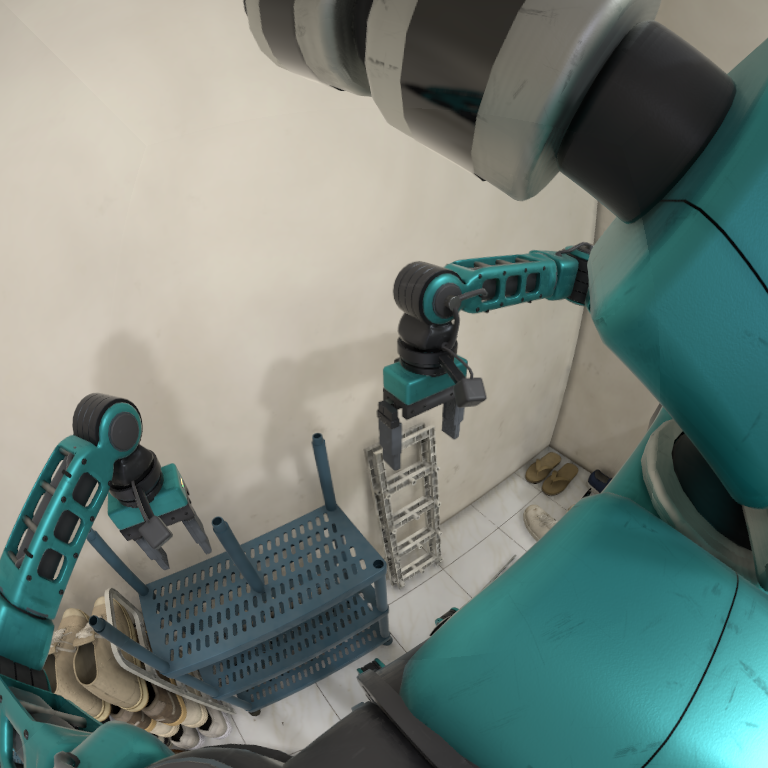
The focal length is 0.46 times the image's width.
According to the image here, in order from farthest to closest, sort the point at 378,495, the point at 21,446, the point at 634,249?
the point at 378,495
the point at 21,446
the point at 634,249

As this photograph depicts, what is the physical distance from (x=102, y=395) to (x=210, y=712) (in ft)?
3.15

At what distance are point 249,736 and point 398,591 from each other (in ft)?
2.38

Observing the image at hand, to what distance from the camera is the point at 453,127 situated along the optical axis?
0.07m

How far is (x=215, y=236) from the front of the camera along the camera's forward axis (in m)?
0.48

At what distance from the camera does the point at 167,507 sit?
0.32m

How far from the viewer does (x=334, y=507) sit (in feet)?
2.52

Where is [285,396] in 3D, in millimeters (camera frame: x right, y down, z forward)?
(-196, 25, 680)

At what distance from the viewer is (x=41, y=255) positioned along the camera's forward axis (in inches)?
12.40

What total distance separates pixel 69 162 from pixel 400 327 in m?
0.54

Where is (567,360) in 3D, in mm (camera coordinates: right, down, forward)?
(802, -103, 1395)

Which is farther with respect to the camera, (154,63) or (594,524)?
(154,63)

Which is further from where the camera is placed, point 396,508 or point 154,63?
point 396,508

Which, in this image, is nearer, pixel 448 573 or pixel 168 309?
pixel 168 309

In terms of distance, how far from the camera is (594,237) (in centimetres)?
114.0

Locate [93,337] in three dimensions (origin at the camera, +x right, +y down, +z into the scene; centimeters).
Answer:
(-45.6, -7.3, 41.8)

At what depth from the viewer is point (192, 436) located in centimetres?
59.3

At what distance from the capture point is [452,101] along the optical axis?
0.06 metres

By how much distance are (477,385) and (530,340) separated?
2.992 ft

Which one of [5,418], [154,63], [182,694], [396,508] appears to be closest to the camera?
[154,63]

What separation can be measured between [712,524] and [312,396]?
2.271 feet

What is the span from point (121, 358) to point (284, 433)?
1.199ft

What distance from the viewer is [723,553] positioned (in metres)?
0.07
